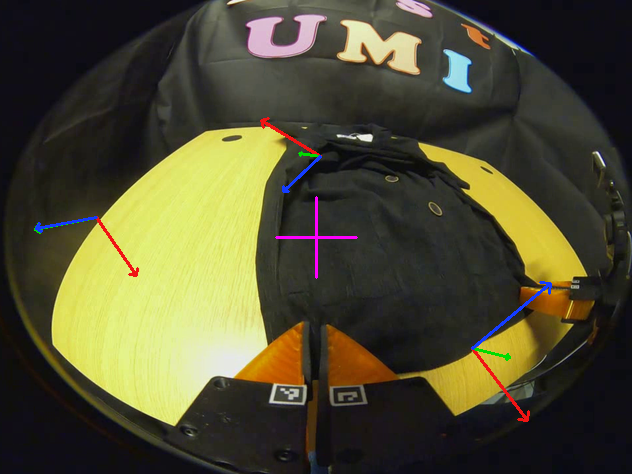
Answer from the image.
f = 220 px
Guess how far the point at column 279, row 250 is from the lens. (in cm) About 17.9 centimeters from the camera.
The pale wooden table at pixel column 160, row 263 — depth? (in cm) Approximately 16.0 centimeters.
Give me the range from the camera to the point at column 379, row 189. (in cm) About 26.0 centimeters.
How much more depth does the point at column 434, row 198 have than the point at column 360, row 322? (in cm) The gap is 12.5 centimeters.
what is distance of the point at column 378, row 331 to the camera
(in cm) Approximately 12.9 centimeters.
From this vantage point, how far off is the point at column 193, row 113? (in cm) The point at column 193, row 113 sits about 60.7 centimeters away.
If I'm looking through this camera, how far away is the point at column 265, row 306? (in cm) Depth: 14.2 centimeters.
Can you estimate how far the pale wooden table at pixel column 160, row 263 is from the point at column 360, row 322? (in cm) Just about 18.7 centimeters.
